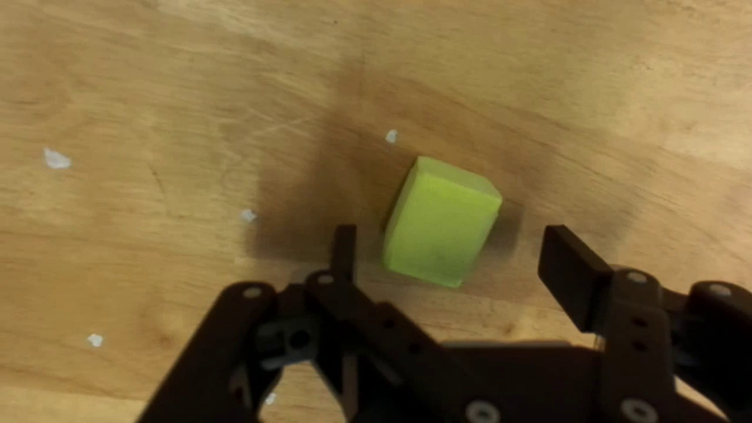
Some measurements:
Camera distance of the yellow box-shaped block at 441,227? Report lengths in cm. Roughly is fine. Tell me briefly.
The distance from the camera to the yellow box-shaped block at 441,227 is 15 cm.
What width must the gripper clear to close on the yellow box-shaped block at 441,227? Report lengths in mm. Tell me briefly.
The physical width of the yellow box-shaped block at 441,227 comes out to 34 mm.
